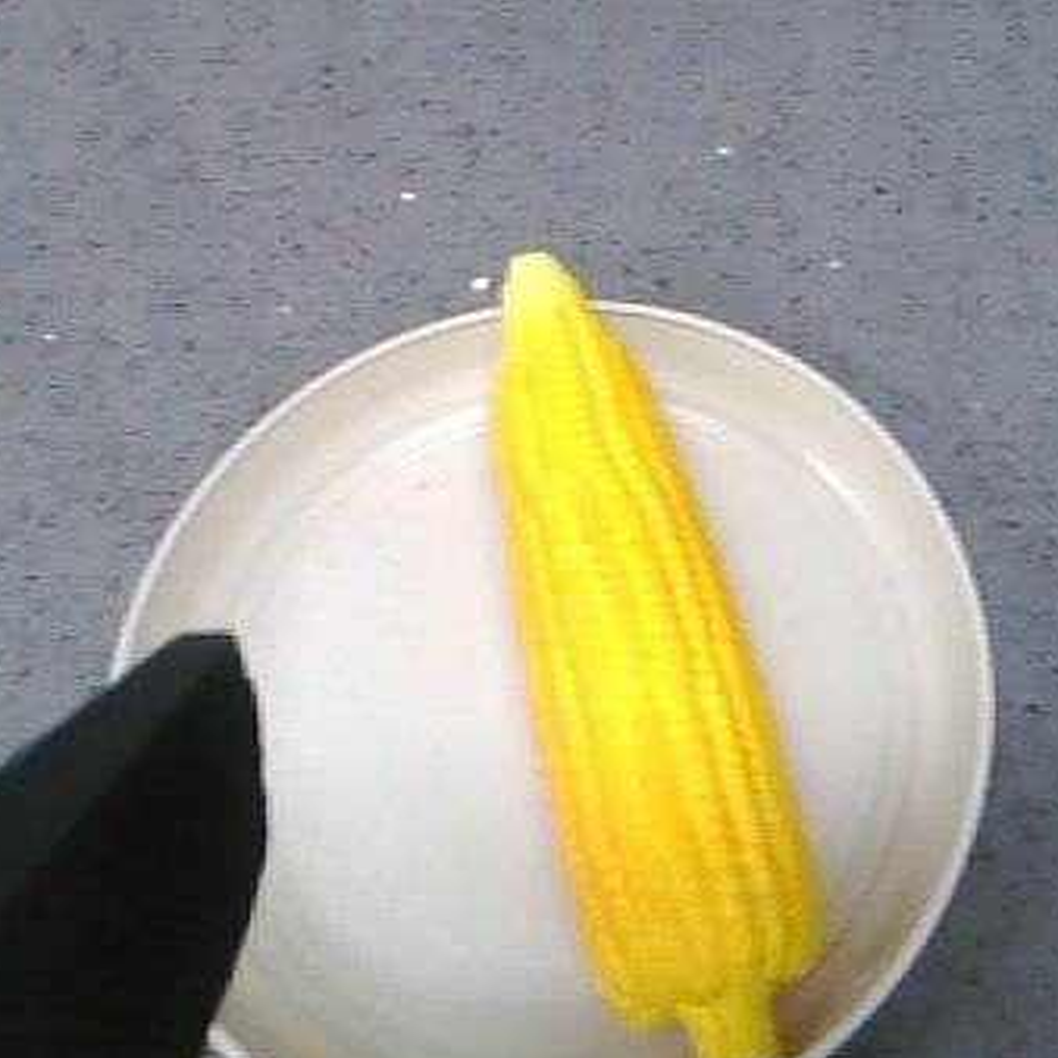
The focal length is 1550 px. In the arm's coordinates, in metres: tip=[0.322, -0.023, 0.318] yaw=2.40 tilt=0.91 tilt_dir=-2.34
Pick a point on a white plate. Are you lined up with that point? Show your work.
White plate: pixel (411, 1003)
Where the gripper would land if lowered straight down: (679, 1041)
Error right in the image ≈ -0.055 m
Error up in the image ≈ 0.008 m
Image right, in the arm's axes = (cos(yaw), sin(yaw)) = (cos(2.40), sin(2.40)) = (-0.737, 0.675)
Image up, in the arm's axes = (-sin(yaw), cos(yaw)) = (-0.675, -0.737)
Move = error right · image right + error up · image up = -0.055 · (-0.737, 0.675) + 0.008 · (-0.675, -0.737) = (0.035, -0.043) m
Goal = tip + move = (0.322, -0.023) + (0.035, -0.043) = (0.357, -0.066) m
Distance to move = √(0.035² + (-0.043)²) = 0.055 m
Lined up (within 0.02 m)? 0.055 ≥ 0.02, so no
